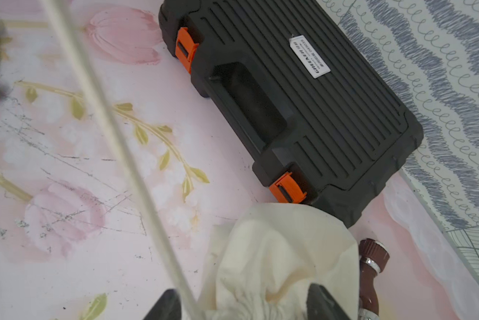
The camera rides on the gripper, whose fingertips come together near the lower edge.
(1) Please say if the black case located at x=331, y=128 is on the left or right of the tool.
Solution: Right.
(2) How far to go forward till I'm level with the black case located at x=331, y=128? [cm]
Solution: Roughly 24.5 centimetres.
